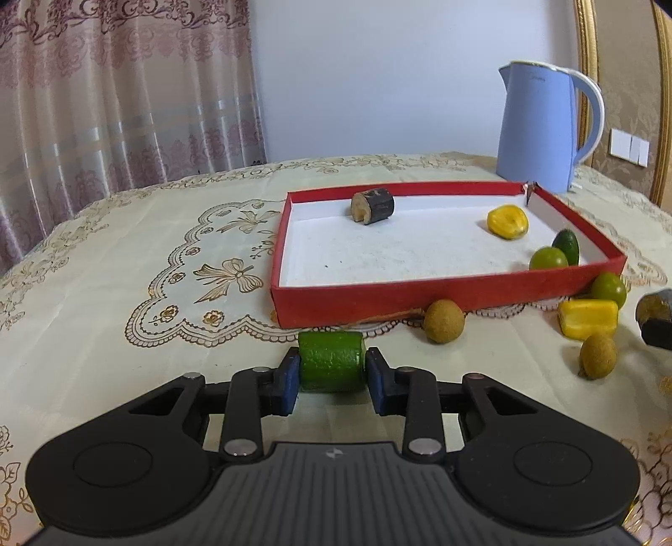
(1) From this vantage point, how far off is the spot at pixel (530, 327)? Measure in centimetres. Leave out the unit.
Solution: 19.2
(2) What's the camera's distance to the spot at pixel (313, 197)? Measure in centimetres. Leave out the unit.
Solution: 34.5
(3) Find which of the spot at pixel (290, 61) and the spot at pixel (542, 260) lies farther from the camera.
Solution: spot at pixel (290, 61)
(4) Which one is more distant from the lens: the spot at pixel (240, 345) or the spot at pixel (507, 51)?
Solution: spot at pixel (507, 51)
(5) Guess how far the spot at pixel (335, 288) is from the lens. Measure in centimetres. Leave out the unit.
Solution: 18.8
